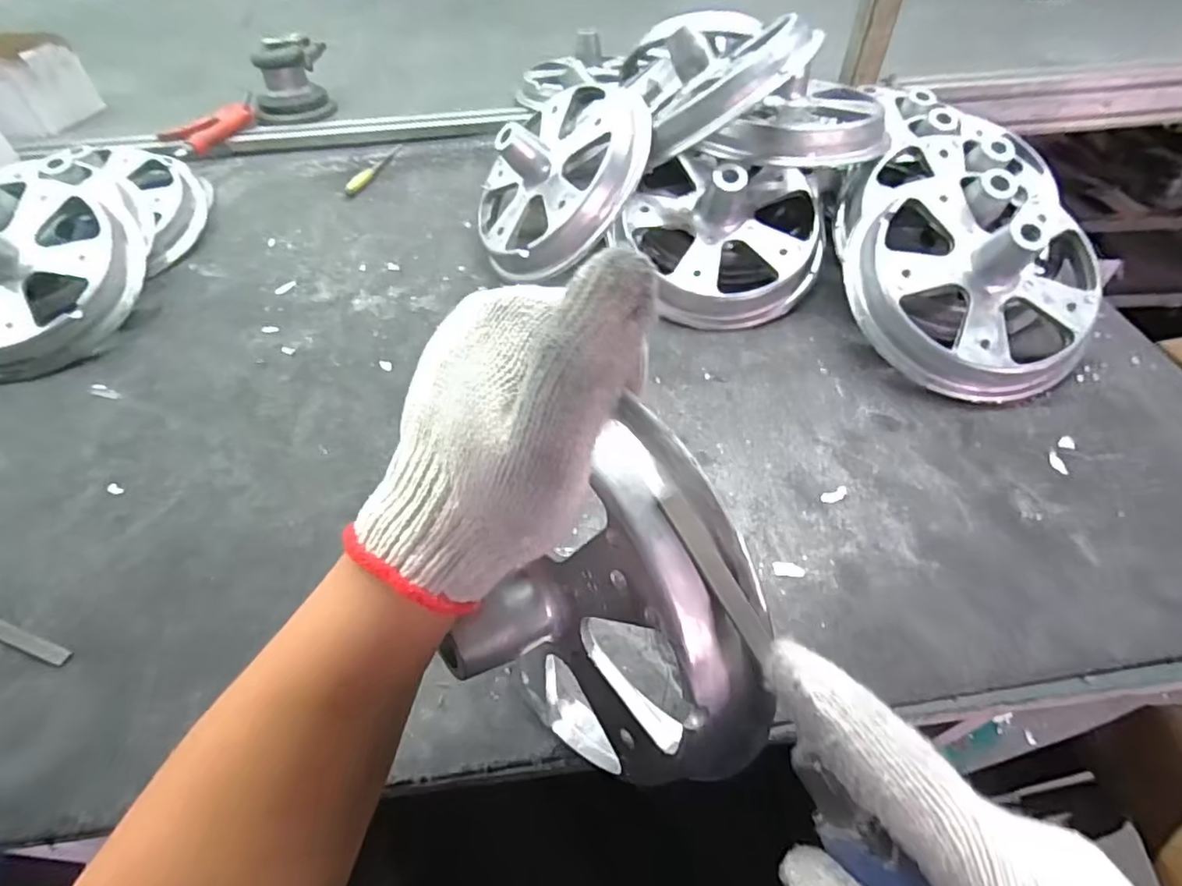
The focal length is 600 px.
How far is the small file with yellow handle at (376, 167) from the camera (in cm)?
78.5
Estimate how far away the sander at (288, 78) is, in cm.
88.1
